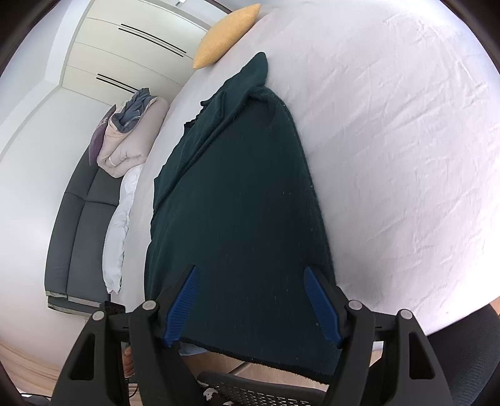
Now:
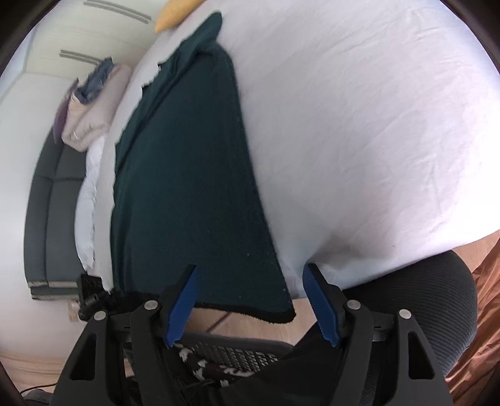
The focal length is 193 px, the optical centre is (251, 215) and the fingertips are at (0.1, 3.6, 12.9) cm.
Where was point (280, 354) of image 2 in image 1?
[316, 403]
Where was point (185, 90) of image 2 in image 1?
[239, 138]
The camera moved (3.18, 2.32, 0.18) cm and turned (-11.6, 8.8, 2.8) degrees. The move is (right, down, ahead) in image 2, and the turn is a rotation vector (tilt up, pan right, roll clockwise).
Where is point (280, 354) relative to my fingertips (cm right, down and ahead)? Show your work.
In image 1: (316, 403)
Lens distortion: too large to triangulate
Depth ~ 25.7 cm
Right of the camera ~ 4.8 cm
Down from the camera ~ 23.3 cm
Offset = (right, down, depth) - fingertips = (4.8, 23.3, 25.7) - (0.1, 3.6, 12.9) = (4.7, 19.7, 12.8) cm
Between the fingers? no
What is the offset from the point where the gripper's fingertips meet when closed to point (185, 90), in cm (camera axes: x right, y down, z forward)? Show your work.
In image 1: (239, 138)
Lens distortion: too large to triangulate
Depth ~ 21.8 cm
Right of the camera ~ -9.3 cm
Down from the camera ~ -17.6 cm
Offset = (right, down, depth) - fingertips = (-9.3, -17.6, 21.8) - (0.1, 3.6, 12.9) = (-9.4, -21.2, 8.9) cm
Between the fingers? no
